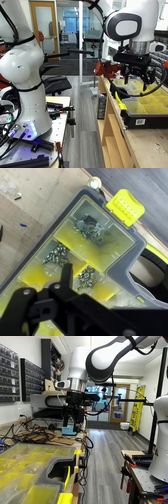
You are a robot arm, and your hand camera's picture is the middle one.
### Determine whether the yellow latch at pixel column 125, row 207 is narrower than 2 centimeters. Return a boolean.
False

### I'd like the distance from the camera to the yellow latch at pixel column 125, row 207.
9.4 inches.

